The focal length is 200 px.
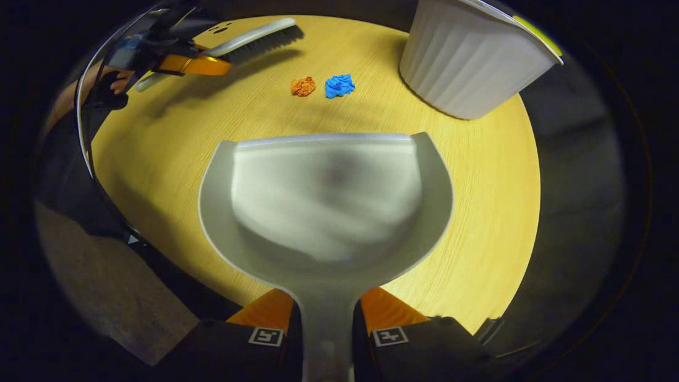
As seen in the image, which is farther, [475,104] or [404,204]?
[475,104]

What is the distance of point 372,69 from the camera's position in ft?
0.953

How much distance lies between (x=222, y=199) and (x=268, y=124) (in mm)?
152

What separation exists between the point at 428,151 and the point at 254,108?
251mm

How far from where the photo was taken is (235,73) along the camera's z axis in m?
0.278

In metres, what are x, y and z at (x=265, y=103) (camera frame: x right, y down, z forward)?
(-0.110, -0.152, 0.260)

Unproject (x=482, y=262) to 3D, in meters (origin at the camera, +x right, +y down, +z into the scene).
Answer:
(0.207, 0.113, 0.210)

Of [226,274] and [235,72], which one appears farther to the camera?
[235,72]

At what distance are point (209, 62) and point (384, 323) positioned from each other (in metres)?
0.370

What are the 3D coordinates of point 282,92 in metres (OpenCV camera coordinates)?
(-0.087, -0.176, 0.266)

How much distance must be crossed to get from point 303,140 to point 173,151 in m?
0.243

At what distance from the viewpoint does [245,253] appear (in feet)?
0.434

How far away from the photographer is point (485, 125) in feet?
0.884

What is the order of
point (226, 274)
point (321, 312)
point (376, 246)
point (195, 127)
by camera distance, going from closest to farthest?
point (321, 312), point (376, 246), point (226, 274), point (195, 127)

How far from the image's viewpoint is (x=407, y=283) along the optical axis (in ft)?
0.665

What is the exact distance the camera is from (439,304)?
19.5cm

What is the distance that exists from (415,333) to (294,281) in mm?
90

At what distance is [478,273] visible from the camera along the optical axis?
205 mm

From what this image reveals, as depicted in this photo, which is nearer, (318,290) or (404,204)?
(318,290)

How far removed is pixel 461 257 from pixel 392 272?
162 millimetres

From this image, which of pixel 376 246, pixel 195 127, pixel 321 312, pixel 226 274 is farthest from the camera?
pixel 195 127

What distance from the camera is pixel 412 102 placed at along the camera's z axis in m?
0.274

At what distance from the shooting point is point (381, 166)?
0.579 feet
